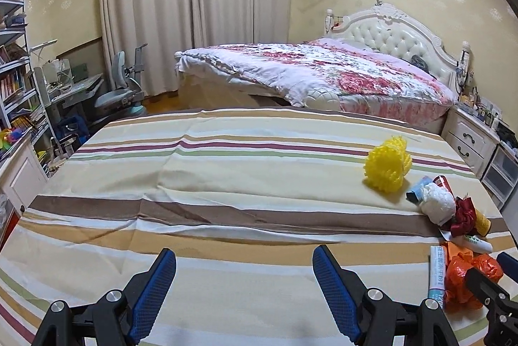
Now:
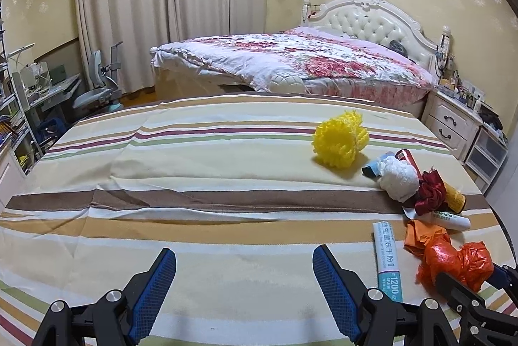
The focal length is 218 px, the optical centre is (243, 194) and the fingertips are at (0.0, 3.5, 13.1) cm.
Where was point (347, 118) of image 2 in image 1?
[396, 145]
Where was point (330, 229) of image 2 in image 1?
[384, 252]
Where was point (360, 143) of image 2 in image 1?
[405, 169]
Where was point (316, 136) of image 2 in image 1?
[367, 160]
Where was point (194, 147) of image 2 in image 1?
[248, 162]
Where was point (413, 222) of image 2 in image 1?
[447, 244]
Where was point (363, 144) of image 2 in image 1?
[407, 169]
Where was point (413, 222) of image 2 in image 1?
[447, 243]
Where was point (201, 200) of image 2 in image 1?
[265, 220]
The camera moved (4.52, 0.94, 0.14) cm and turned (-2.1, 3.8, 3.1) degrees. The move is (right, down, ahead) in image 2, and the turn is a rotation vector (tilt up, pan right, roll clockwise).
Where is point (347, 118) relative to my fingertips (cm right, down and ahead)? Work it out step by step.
Same point in image 1: (396, 145)
Lens distortion: too large to triangulate
Depth ≈ 21.7 cm
Right of the camera ≈ 11.8 cm
Down from the camera ≈ -8.6 cm
Offset = (right, down, depth) − fingertips = (11.8, -8.6, 21.7) − (0.0, 3.5, 13.1) = (11.8, -12.1, 8.6) cm
Between the fingers? no
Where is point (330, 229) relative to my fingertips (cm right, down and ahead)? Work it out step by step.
Same point in image 1: (384, 252)
Lens distortion: too large to triangulate
Depth ≈ 17.0 cm
Right of the camera ≈ 7.2 cm
Down from the camera ≈ 2.9 cm
Offset = (right, down, depth) − fingertips = (7.2, 2.9, 17.0) − (0.0, 3.5, 13.1) = (7.2, -0.6, 3.9) cm
Between the fingers? no
